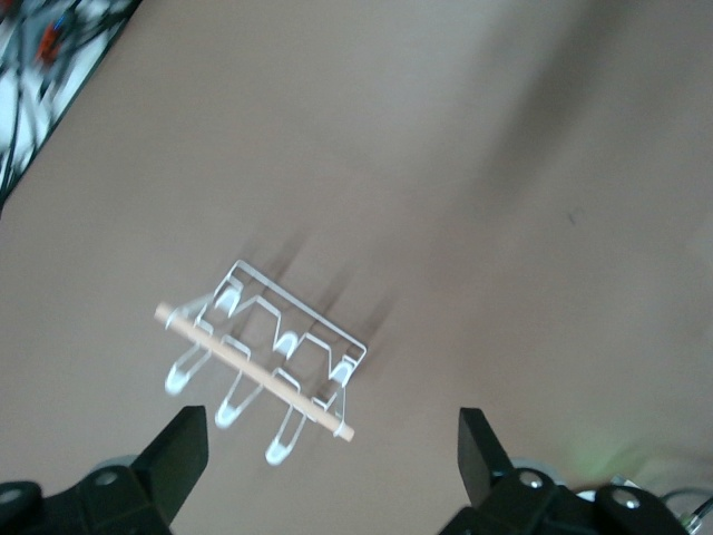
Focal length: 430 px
(1) How far forward of the tool tip is the wooden rod at (179,323), along the tool axis? A rough figure will do.
Solution: Around 29 cm
(2) Is the wooden rod at (179,323) further left than the gripper is? (yes/no)
Solution: Yes
